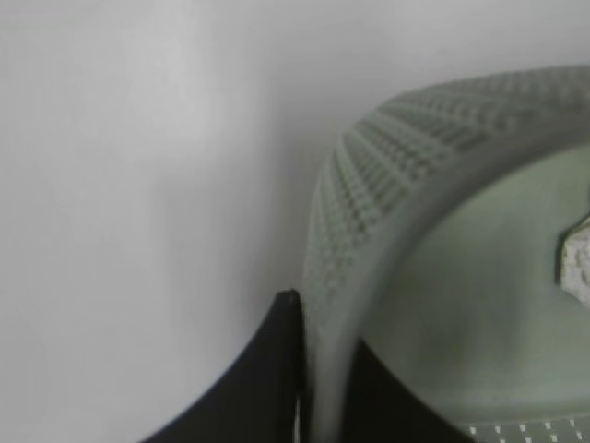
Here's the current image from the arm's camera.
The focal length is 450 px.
For this image, determine the depth of pixel column 549, row 196. Answer: 17.9 centimeters.
farther from camera: pixel column 357, row 47 or pixel column 171, row 355? Answer: Pixel column 171, row 355.
For the log: distance between pixel column 549, row 196 and pixel column 283, row 170? Answer: 11.4 centimeters.
Which sits further from the lens, pixel column 37, row 25 or pixel column 164, row 326? Answer: Pixel column 164, row 326.
What distance is pixel column 479, row 32 from the camera at? Answer: 20.4 centimeters.
how far pixel column 171, row 355 from pixel column 357, row 47 Answer: 18.3 centimeters.
